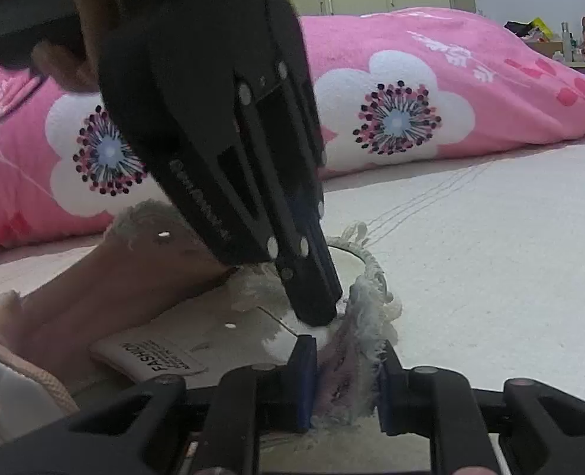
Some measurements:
**Question:** Less than 0.4m from the camera: is that where the white bedspread seen at (542,266) is? (yes/no)
**Answer:** Yes

**Question:** Give the depth of the pink shoe seen at (117,290) relative to the camera.
**Answer:** 0.164m

**Question:** Could you tell me how far apart the white bedspread seen at (542,266) and the pink shoe seen at (117,290) really are?
**Answer:** 0.300m

**Question:** Between the spot at (522,8) and the spot at (110,409), which is further from where the shot was taken?
**Answer:** The spot at (522,8)

